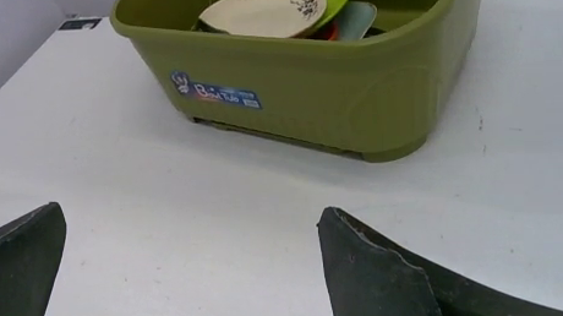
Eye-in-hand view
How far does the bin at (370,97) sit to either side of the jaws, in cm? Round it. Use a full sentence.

To line the gripper up with the bin at (370,97), it needs to move 14 centimeters right.

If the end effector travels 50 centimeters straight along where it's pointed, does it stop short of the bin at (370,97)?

No

